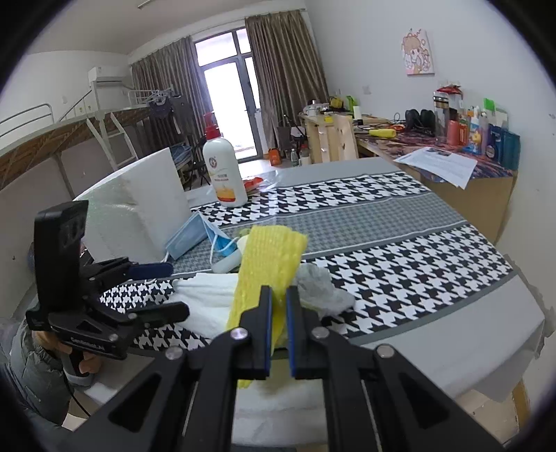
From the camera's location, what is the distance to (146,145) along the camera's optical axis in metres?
3.26

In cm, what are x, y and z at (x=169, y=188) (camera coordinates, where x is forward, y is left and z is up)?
(34.8, 20.1, 8.9)

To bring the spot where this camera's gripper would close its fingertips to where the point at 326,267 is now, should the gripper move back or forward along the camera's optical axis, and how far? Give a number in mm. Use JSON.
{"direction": "forward", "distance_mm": 117}

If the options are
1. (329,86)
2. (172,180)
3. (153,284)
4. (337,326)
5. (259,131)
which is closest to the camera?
(337,326)

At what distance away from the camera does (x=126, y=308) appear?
0.790 feet

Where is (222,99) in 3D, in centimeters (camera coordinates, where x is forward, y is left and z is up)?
(311.3, 98.0, 241.9)

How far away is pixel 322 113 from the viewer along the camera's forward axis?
2299 mm

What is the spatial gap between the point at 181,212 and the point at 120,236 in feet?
0.47

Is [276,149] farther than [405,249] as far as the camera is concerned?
Yes

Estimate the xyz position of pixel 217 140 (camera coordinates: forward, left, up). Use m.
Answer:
(0.355, 0.114, 0.179)

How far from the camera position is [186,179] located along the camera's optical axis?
325.1cm

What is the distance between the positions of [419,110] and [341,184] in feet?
3.73

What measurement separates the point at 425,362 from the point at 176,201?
0.44 m

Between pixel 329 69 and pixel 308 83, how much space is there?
0.56 meters

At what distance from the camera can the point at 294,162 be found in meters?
2.77

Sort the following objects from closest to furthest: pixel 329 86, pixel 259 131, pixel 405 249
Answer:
1. pixel 405 249
2. pixel 329 86
3. pixel 259 131

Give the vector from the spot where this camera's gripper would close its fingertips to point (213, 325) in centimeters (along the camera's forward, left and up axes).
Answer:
(6.5, 6.7, -5.2)

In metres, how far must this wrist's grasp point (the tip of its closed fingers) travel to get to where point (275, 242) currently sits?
0.04

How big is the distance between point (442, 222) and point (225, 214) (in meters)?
0.40

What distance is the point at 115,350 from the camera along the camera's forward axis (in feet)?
0.31

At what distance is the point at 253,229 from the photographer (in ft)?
0.57

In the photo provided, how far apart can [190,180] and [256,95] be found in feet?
6.11

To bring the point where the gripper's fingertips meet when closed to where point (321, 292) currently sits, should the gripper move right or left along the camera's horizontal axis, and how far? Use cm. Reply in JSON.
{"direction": "right", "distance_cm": 4.1}

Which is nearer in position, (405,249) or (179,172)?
(405,249)

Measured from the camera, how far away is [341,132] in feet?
3.00

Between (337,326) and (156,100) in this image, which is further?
(156,100)

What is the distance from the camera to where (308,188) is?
0.44 metres
